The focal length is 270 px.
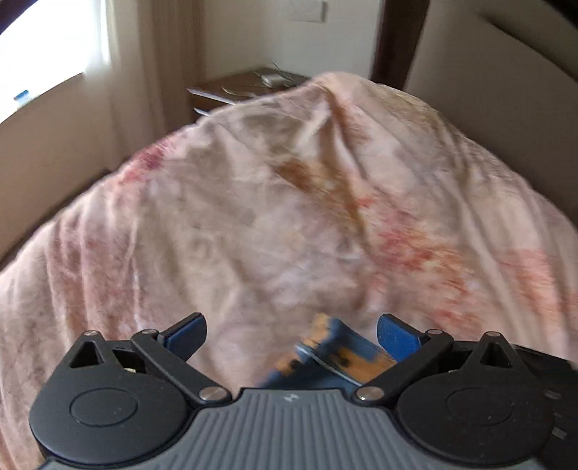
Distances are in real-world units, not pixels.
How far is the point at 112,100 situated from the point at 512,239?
138.3 centimetres

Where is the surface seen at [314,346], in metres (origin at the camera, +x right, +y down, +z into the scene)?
(0.014, 0.058, 0.153)

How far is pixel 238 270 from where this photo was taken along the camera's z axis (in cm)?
18.6

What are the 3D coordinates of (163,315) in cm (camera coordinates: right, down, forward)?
(-8.6, 4.4, 16.2)

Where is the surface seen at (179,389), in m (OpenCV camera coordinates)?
(-0.030, 0.038, 0.061)

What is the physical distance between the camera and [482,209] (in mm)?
271

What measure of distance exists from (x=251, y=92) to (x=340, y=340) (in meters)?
0.764

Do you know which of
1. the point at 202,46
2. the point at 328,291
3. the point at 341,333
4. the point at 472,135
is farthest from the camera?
the point at 202,46

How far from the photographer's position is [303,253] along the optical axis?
0.650 ft

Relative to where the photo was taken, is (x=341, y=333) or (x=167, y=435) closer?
(x=167, y=435)

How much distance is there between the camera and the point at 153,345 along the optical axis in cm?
8.0

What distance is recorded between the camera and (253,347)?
158 mm

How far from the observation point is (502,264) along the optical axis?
0.723 feet

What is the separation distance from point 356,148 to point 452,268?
0.177 meters

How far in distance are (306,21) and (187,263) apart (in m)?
0.892

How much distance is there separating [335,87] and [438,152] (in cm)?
21.2

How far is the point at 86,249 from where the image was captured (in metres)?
0.179

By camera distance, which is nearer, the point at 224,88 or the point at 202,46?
the point at 224,88

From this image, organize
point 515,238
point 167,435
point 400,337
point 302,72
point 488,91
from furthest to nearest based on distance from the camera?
point 302,72 → point 488,91 → point 515,238 → point 400,337 → point 167,435

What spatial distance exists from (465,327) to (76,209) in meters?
0.370

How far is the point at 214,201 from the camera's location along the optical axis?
8.54 inches

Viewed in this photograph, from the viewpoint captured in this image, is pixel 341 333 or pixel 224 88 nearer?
pixel 341 333

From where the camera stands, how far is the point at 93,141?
932 mm
